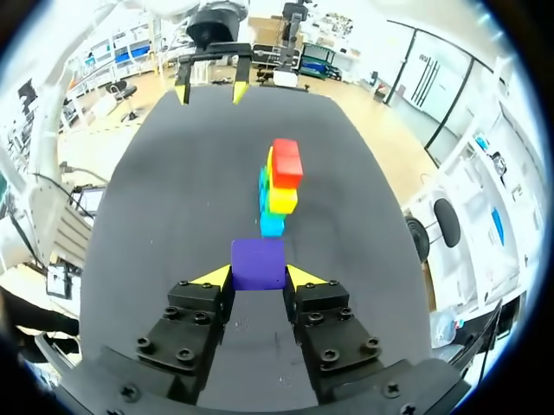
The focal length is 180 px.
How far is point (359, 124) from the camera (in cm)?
217.9
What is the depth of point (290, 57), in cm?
187.1
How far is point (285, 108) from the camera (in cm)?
52.2
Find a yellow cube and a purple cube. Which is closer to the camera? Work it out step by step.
Yellow cube: at (283, 199), depth ~ 22.0 cm
Purple cube: at (258, 264), depth ~ 9.5 cm
Comparison: 9.5 < 22.0
Closer: purple cube
